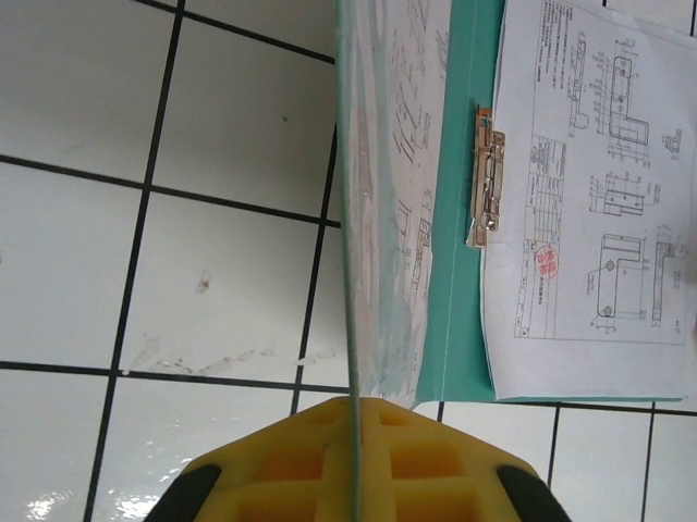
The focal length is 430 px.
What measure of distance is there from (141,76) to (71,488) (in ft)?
0.72

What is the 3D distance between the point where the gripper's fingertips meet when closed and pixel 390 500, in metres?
0.04

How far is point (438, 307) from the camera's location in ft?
0.92

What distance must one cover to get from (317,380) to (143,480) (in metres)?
0.11

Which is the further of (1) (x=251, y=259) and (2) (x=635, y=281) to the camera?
(2) (x=635, y=281)

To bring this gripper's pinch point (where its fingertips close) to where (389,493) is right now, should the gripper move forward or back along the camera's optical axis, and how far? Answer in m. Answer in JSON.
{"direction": "back", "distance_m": 0.037}

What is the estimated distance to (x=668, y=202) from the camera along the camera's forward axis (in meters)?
0.35

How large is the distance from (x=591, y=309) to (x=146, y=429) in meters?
0.31

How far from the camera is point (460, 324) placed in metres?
0.29

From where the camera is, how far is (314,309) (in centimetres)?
25.9

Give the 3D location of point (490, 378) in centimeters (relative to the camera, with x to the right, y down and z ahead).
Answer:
(9.9, 7.9, 29.5)

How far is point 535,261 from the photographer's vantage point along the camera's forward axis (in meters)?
0.31

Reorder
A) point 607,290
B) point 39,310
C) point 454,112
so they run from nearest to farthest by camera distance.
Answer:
point 39,310, point 454,112, point 607,290

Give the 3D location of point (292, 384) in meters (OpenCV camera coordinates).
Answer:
(-0.032, 0.071, 0.254)

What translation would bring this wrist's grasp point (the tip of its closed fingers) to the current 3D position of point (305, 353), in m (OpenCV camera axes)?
(-0.026, 0.020, 0.163)

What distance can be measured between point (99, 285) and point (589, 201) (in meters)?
0.34

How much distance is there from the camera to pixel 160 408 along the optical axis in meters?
0.23

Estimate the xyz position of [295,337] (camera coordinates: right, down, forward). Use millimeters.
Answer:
(-30, 44, 255)

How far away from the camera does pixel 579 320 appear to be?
1.054 feet

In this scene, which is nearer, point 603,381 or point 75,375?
point 75,375

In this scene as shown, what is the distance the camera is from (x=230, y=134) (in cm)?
24.5

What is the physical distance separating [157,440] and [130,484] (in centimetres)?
2.5

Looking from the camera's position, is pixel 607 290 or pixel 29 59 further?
pixel 607 290

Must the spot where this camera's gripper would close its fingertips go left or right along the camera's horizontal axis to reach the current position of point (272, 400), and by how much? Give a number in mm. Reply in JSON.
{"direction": "left", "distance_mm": 44}

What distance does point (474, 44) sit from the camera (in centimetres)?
29.4

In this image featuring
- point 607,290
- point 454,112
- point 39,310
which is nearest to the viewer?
point 39,310

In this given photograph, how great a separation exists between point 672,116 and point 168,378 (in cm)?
43.0
